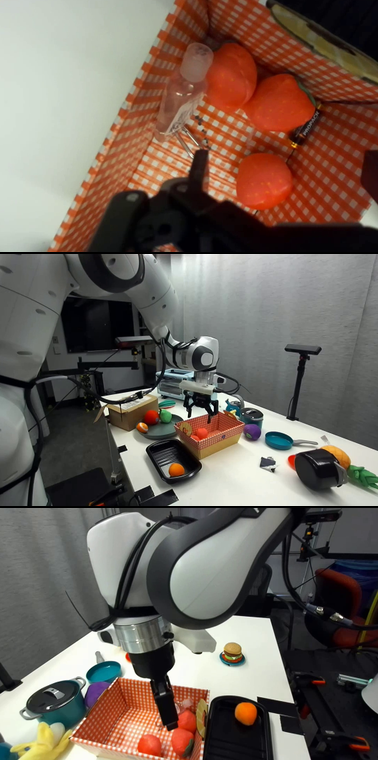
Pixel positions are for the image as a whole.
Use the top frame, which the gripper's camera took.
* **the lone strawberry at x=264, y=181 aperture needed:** 0.049 m
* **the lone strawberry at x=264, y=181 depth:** 0.240 m
